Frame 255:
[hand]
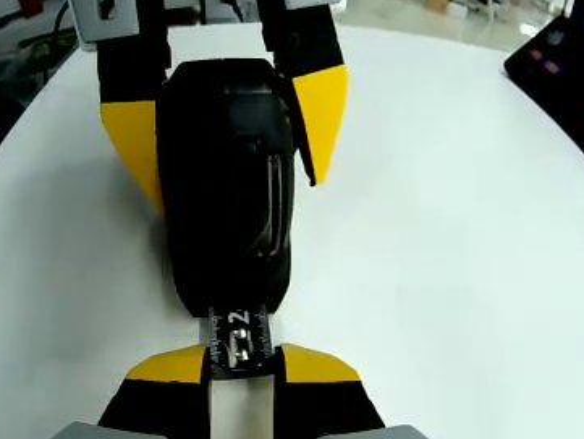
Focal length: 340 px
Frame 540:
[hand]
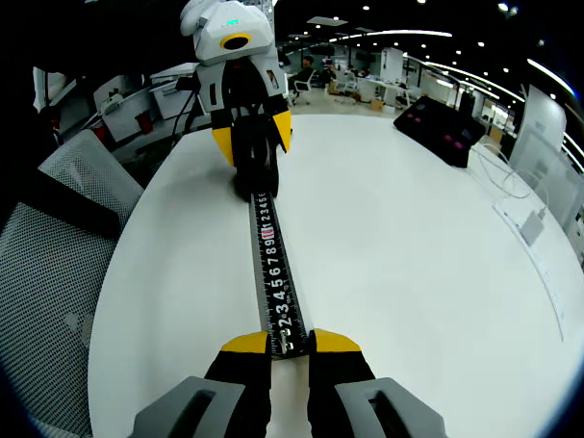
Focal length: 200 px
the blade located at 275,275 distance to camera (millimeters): 146
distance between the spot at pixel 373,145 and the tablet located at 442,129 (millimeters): 216
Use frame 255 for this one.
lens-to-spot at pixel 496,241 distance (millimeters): 183
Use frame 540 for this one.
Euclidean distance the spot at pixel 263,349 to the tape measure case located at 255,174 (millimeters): 174
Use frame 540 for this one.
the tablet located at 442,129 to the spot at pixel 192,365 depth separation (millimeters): 252
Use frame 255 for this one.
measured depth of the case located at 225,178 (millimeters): 100
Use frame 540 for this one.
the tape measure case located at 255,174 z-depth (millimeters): 212
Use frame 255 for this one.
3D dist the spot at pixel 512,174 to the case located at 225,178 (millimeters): 233
